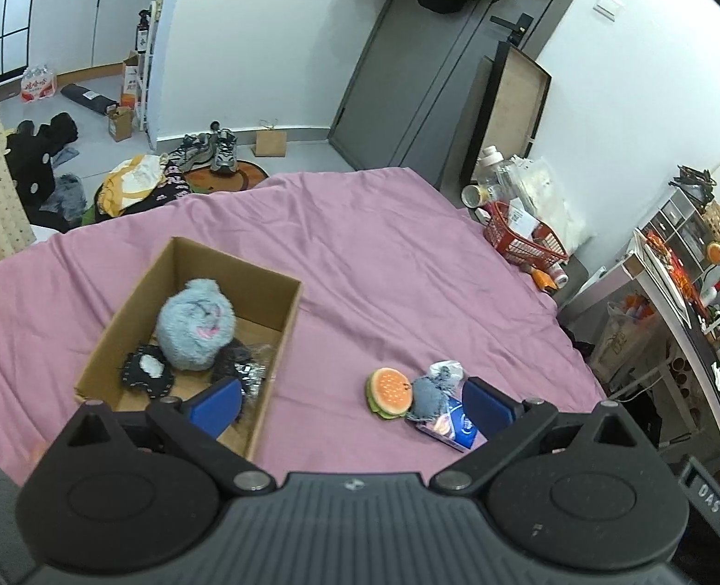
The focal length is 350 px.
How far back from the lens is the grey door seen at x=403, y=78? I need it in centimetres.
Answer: Approximately 121.4 cm.
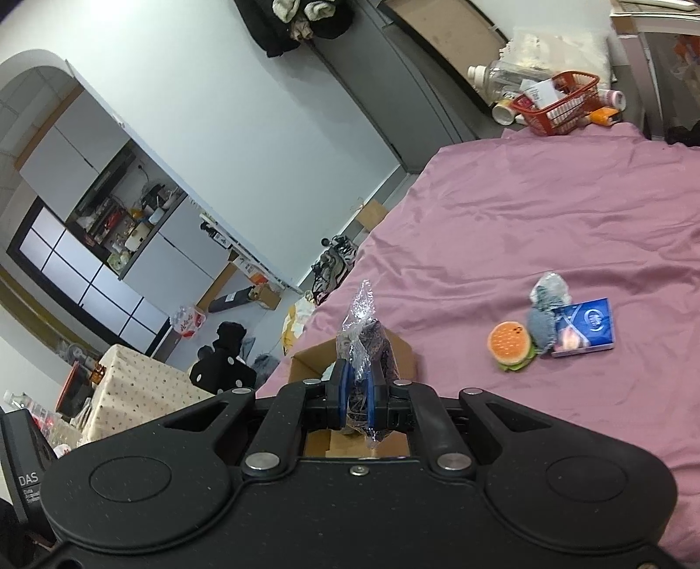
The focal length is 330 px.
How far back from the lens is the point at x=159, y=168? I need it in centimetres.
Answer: Approximately 223.3 cm.
